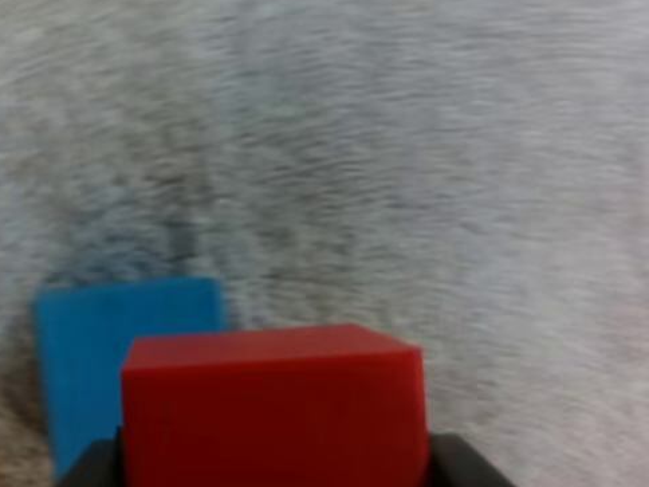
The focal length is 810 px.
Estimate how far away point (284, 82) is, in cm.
21.6
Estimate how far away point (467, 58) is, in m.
0.231
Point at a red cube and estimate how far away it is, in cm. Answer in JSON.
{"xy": [278, 444], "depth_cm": 9.5}
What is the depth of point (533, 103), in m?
0.237
